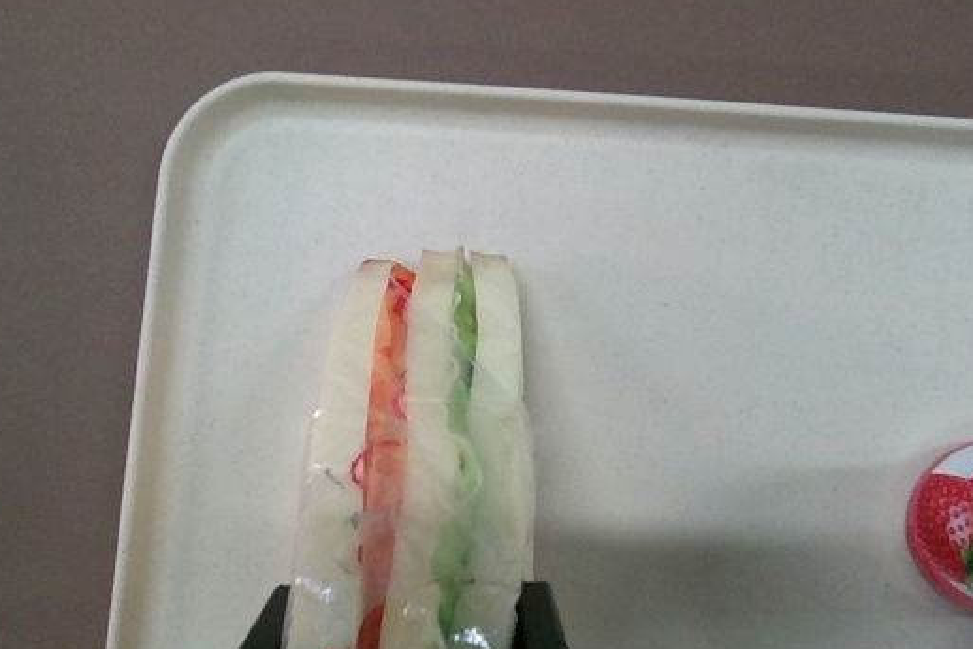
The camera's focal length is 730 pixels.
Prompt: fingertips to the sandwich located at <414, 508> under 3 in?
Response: yes

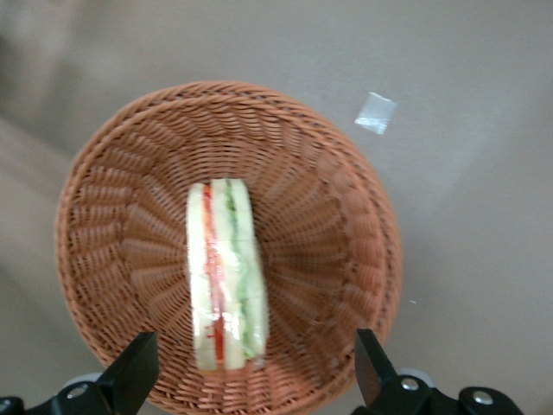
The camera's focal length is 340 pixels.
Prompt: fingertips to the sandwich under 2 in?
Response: no

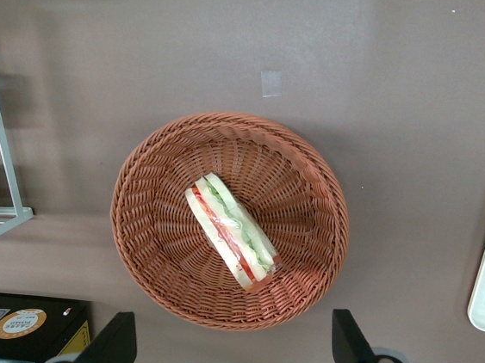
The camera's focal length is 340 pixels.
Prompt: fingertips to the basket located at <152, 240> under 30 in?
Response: yes

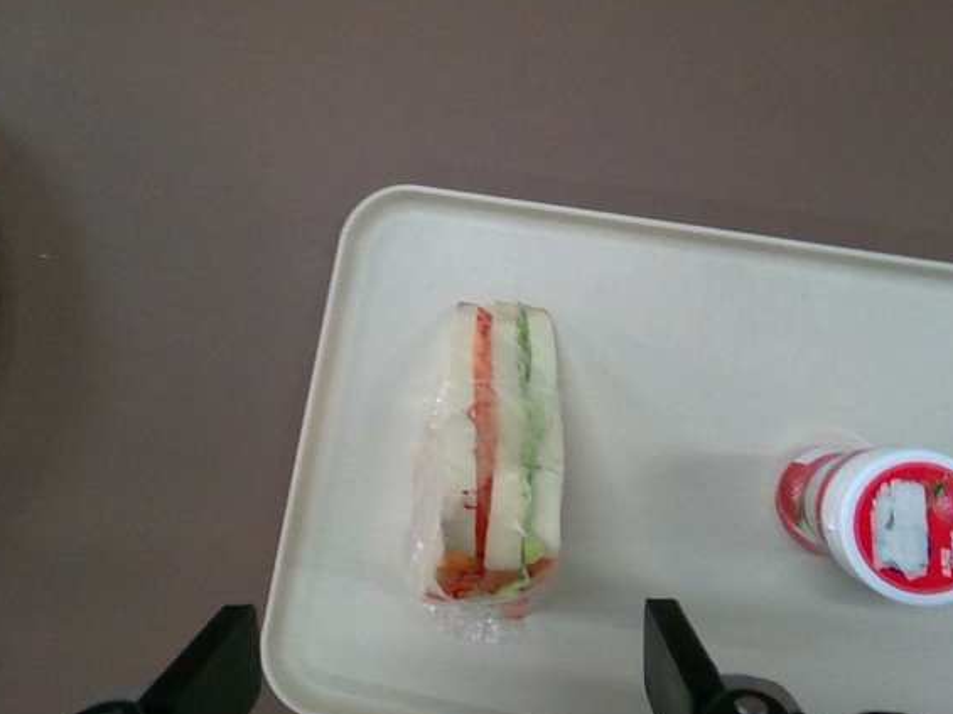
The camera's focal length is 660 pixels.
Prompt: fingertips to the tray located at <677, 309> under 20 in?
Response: yes

